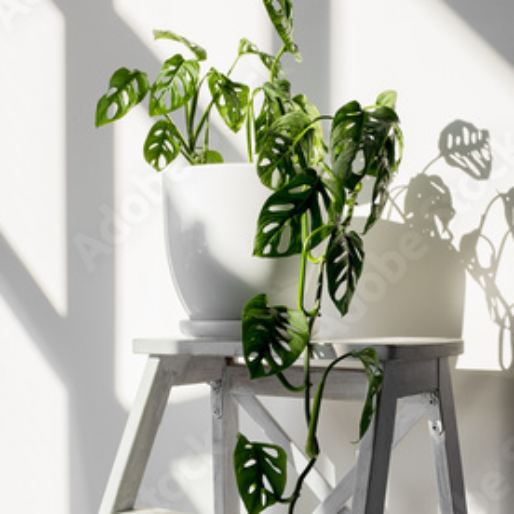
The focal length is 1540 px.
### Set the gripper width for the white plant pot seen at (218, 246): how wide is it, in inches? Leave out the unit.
8.4

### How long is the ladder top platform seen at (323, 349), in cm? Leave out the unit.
39.5

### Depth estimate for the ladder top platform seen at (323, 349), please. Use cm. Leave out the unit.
180.9

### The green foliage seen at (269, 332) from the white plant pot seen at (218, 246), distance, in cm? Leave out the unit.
22.8

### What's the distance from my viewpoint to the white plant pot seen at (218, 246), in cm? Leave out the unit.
189.8

